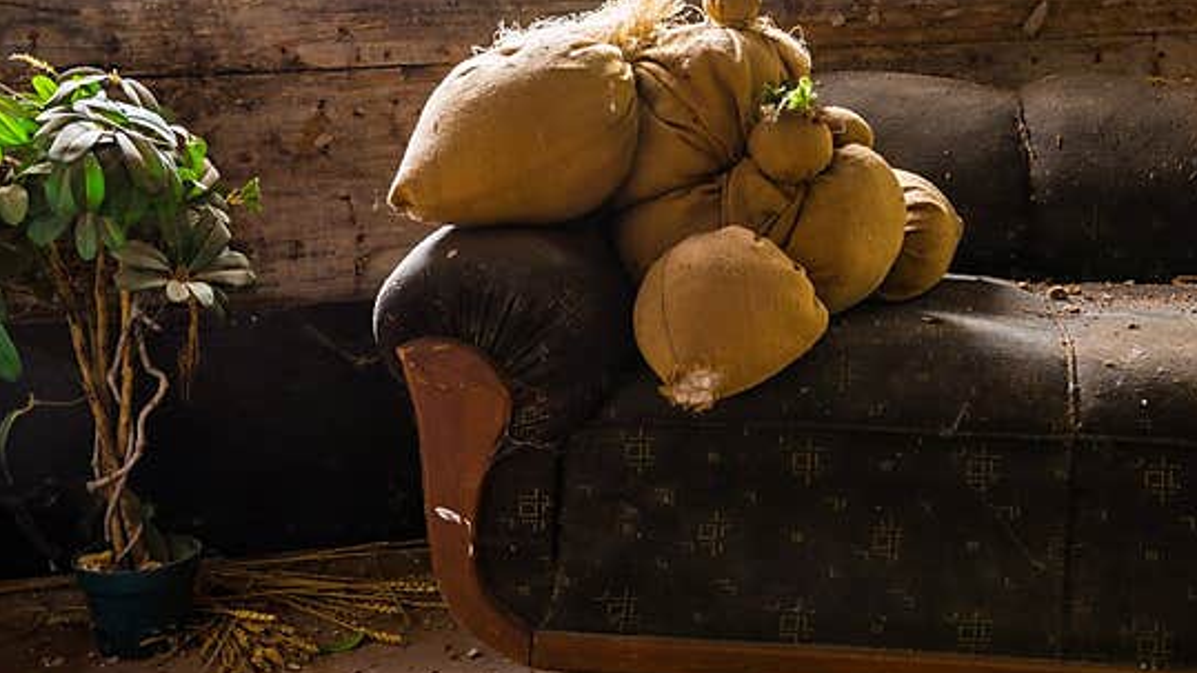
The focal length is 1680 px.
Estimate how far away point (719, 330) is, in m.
1.97
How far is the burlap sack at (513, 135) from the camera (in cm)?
204.0
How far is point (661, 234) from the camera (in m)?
2.13
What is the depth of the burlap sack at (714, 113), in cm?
216.2
